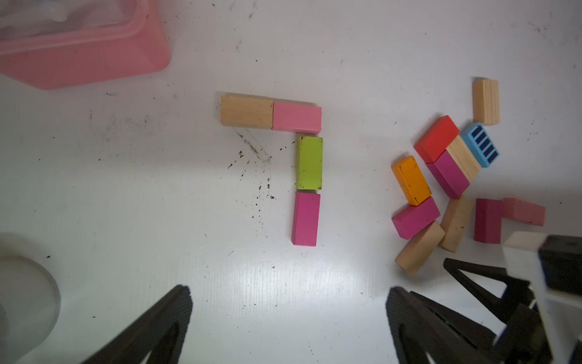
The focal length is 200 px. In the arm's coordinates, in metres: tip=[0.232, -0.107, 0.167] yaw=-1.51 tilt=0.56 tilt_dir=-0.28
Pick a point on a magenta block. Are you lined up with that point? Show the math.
Magenta block: pixel (306, 219)
Spot straight below the gripper: (264, 233)
Offset right in the image ≈ 0.049 m
Offset up in the image ≈ 0.016 m
Image right, in the arm's axes = (cos(yaw), sin(yaw)) = (cos(-1.51), sin(-1.51)) = (0.061, -0.998)
Image up, in the arm's axes = (-sin(yaw), cos(yaw)) = (0.998, 0.061)
Move = offset right × image right + offset up × image up = 0.049 × (0.061, -0.998) + 0.016 × (0.998, 0.061) = (0.019, -0.048) m
Goal = tip + move = (0.232, -0.107) + (0.019, -0.048) = (0.251, -0.155) m
Length of the move = √(0.019² + (-0.048)²) = 0.052 m
Lined up (within 0.02 m)? 0.052 ≥ 0.02, so no
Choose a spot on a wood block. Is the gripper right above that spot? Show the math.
Wood block: pixel (243, 111)
Spot straight below the gripper: (264, 233)
Offset right in the image ≈ -0.025 m
Offset up in the image ≈ 0.133 m
Image right, in the arm's axes = (cos(yaw), sin(yaw)) = (cos(-1.51), sin(-1.51)) = (0.061, -0.998)
Image up, in the arm's axes = (-sin(yaw), cos(yaw)) = (0.998, 0.061)
Move = offset right × image right + offset up × image up = -0.025 × (0.061, -0.998) + 0.133 × (0.998, 0.061) = (0.131, 0.033) m
Goal = tip + move = (0.232, -0.107) + (0.131, 0.033) = (0.363, -0.074) m
Length of the move = √(0.131² + 0.033²) = 0.135 m
Lined up (within 0.02 m)? 0.135 ≥ 0.02, so no
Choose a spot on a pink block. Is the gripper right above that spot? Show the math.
Pink block: pixel (417, 216)
Spot straight below the gripper: (264, 233)
Offset right in the image ≈ 0.202 m
Offset up in the image ≈ 0.016 m
Image right, in the arm's axes = (cos(yaw), sin(yaw)) = (cos(-1.51), sin(-1.51)) = (0.061, -0.998)
Image up, in the arm's axes = (-sin(yaw), cos(yaw)) = (0.998, 0.061)
Move = offset right × image right + offset up × image up = 0.202 × (0.061, -0.998) + 0.016 × (0.998, 0.061) = (0.028, -0.201) m
Goal = tip + move = (0.232, -0.107) + (0.028, -0.201) = (0.260, -0.308) m
Length of the move = √(0.028² + (-0.201)²) = 0.203 m
Lined up (within 0.02 m)? 0.203 ≥ 0.02, so no
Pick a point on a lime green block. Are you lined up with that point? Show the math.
Lime green block: pixel (310, 152)
Spot straight below the gripper: (264, 233)
Offset right in the image ≈ 0.054 m
Offset up in the image ≈ 0.091 m
Image right, in the arm's axes = (cos(yaw), sin(yaw)) = (cos(-1.51), sin(-1.51)) = (0.061, -0.998)
Image up, in the arm's axes = (-sin(yaw), cos(yaw)) = (0.998, 0.061)
Move = offset right × image right + offset up × image up = 0.054 × (0.061, -0.998) + 0.091 × (0.998, 0.061) = (0.094, -0.048) m
Goal = tip + move = (0.232, -0.107) + (0.094, -0.048) = (0.326, -0.155) m
Length of the move = √(0.094² + (-0.048)²) = 0.106 m
Lined up (within 0.02 m)? 0.106 ≥ 0.02, so no
